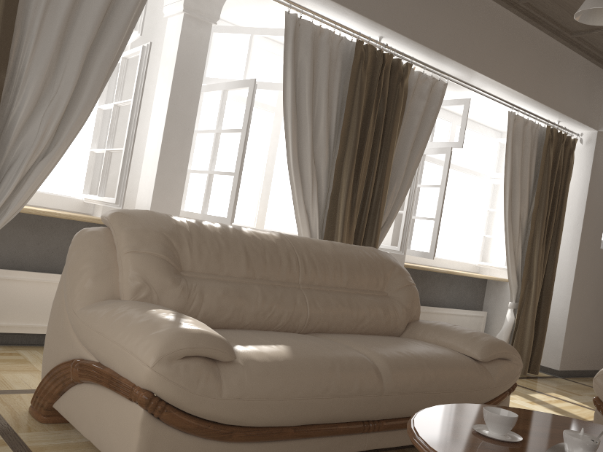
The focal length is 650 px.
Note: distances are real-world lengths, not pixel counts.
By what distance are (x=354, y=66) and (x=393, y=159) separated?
0.74 m

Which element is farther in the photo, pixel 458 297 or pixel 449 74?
pixel 458 297

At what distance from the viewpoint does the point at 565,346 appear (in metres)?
6.02

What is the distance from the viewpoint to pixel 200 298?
2.64m

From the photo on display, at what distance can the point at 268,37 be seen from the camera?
15.7 ft

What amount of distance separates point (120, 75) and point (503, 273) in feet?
14.4

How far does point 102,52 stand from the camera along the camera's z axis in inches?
124

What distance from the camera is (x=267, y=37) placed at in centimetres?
478

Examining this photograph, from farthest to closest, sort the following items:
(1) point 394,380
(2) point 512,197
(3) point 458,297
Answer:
(3) point 458,297 > (2) point 512,197 > (1) point 394,380

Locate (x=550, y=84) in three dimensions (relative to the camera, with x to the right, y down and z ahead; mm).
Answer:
(2077, -1179, 5423)

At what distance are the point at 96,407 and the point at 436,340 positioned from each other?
70.1 inches

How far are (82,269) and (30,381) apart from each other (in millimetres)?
875

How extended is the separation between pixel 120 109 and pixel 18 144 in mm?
1069

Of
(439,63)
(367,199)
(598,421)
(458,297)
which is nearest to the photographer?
(598,421)

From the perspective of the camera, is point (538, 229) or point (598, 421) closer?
point (598, 421)

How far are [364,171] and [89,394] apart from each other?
8.38ft

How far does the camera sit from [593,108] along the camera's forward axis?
233 inches

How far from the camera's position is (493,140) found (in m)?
6.73

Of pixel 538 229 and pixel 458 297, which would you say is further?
pixel 458 297

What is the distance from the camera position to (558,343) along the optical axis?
6027 millimetres

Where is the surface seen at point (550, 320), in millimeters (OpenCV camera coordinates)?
(2336, 887, 6118)

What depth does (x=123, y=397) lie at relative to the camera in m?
2.09

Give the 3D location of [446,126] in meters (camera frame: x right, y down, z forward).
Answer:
(1.40, -0.96, 6.27)
